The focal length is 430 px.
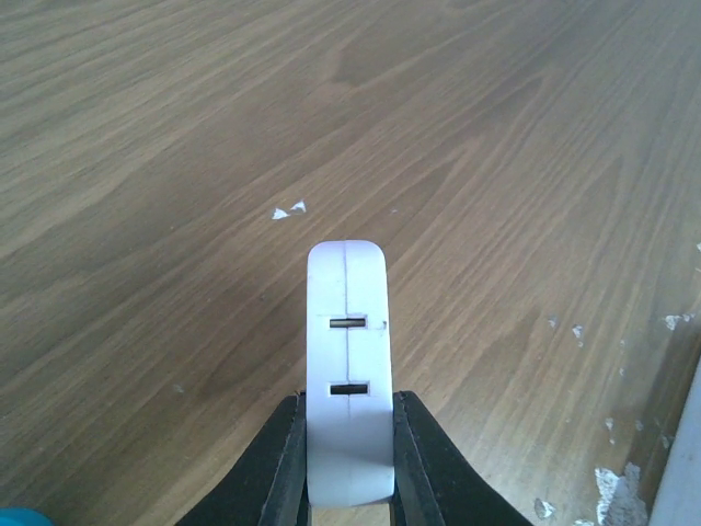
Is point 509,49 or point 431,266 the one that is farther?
point 509,49

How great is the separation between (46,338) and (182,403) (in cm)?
4.7

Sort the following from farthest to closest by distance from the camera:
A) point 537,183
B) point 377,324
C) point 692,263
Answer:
1. point 692,263
2. point 537,183
3. point 377,324

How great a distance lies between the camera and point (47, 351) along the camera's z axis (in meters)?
0.13

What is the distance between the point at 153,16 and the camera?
0.623 ft

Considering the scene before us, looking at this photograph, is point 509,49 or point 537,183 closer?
point 537,183

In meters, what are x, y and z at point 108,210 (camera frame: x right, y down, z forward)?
(-0.087, -0.021, 0.155)

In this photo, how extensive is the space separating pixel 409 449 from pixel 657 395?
0.20 metres

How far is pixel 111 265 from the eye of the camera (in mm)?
149

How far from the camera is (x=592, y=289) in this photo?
219 millimetres

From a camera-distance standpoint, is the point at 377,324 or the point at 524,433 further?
the point at 524,433

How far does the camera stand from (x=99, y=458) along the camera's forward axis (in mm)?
129

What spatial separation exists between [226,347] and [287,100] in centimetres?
11.6

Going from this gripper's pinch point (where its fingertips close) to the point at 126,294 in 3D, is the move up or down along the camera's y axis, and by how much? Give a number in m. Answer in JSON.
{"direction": "up", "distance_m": 0.025}

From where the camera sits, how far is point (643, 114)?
29.2cm

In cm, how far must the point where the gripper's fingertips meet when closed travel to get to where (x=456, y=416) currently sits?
9.1

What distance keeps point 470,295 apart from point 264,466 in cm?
14.9

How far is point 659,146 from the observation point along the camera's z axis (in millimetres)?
286

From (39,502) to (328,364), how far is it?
0.341 ft

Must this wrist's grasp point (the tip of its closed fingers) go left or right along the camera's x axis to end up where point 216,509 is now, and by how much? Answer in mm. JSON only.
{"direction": "left", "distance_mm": 17}

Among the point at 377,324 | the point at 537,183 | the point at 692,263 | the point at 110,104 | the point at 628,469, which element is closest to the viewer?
the point at 377,324

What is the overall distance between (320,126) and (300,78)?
2.8 cm

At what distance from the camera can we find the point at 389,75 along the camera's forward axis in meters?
0.23

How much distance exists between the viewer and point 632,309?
22.4cm

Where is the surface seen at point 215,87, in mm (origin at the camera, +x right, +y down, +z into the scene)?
(-59, -79, 188)

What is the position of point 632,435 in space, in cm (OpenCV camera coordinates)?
(13.1, 7.8, 19.6)

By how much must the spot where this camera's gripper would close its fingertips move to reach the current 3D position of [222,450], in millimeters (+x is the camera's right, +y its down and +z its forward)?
(-42, 26, 45)
